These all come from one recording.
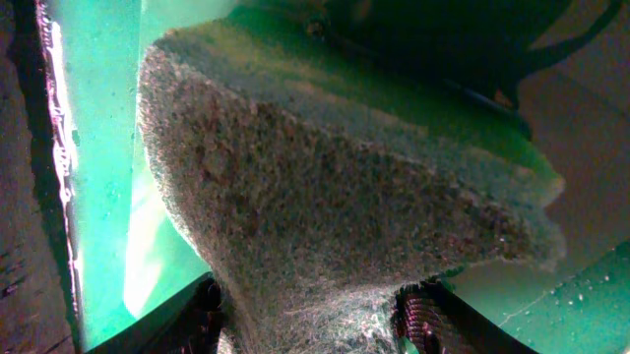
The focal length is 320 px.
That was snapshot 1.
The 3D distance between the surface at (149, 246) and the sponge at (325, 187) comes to 3.5 inches.
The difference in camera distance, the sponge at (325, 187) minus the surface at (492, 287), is -1.1 inches.
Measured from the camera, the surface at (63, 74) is 3.4 inches away.
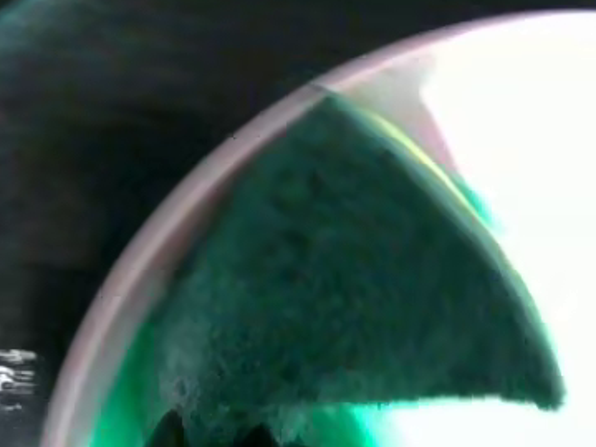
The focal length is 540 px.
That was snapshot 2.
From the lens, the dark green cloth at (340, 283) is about 4.3 inches away.
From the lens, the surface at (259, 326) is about 4.1 inches away.
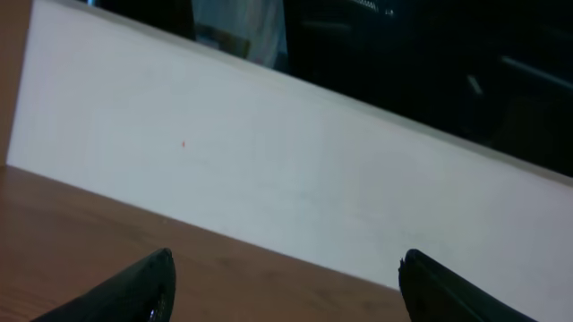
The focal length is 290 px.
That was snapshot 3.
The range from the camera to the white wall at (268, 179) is 24.5 inches.
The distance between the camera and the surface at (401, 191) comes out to 25.0 inches.
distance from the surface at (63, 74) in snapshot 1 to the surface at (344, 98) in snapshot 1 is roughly 3.1 inches
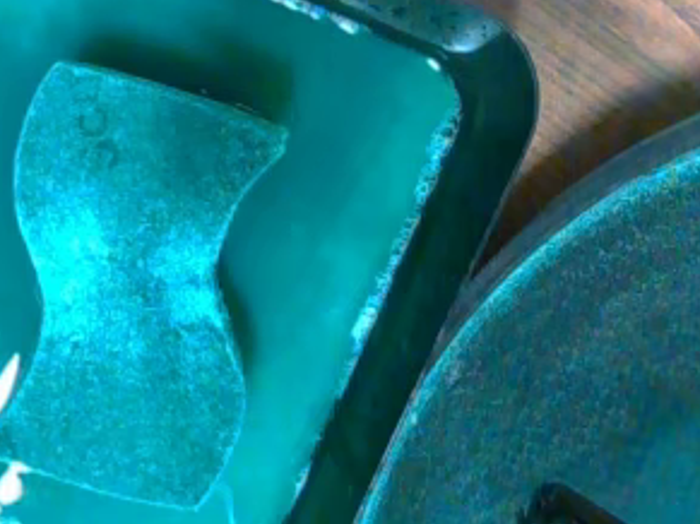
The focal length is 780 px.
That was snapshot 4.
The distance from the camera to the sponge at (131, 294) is 8.3 inches.
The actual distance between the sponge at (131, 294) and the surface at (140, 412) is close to 1.3 inches.
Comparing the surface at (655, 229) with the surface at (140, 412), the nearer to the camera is the surface at (140, 412).
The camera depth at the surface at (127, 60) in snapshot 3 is 22.6 inches.
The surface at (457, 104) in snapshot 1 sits 2.6 inches from the camera.
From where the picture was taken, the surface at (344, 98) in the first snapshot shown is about 2.4 inches away.
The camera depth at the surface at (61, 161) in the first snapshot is 4.0 inches.
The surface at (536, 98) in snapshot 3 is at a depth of 26.9 inches.
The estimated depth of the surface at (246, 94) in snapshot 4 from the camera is 9.2 inches.
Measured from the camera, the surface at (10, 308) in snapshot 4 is 8.9 inches away.
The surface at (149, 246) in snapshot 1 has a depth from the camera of 4.6 inches.
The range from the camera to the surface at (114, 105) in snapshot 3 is 23.2 inches.
